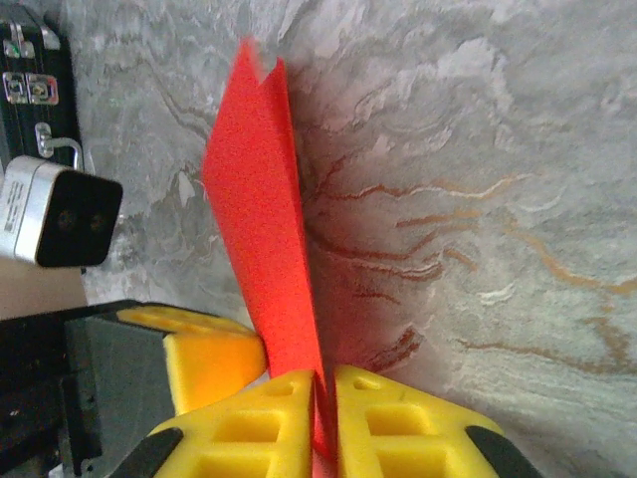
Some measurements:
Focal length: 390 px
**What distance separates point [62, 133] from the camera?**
408 mm

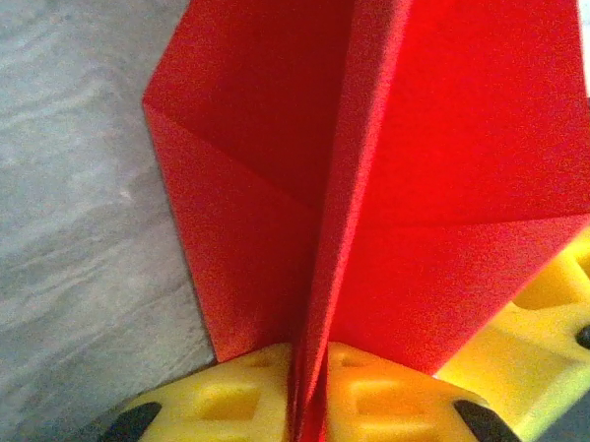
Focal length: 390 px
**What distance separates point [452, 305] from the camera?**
65 mm

